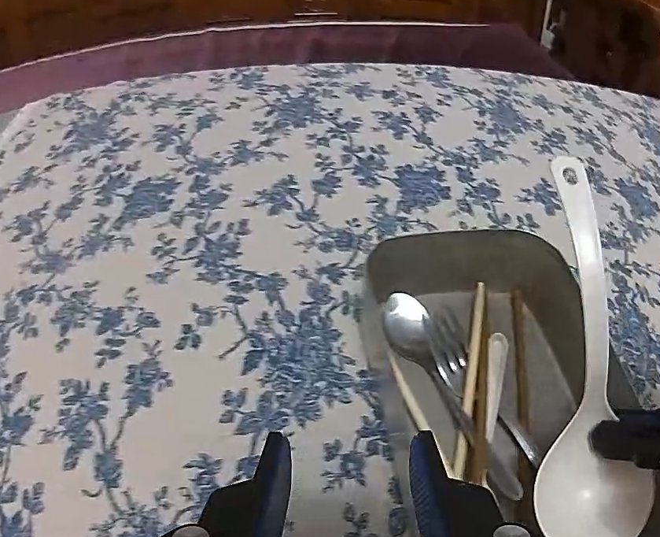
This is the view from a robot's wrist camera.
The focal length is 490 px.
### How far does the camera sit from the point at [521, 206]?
389 mm

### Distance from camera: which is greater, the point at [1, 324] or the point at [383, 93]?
the point at [383, 93]

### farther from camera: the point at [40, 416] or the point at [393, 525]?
the point at [40, 416]

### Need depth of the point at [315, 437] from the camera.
245 mm

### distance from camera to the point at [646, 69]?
685 mm

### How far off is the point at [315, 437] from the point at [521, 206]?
266 mm

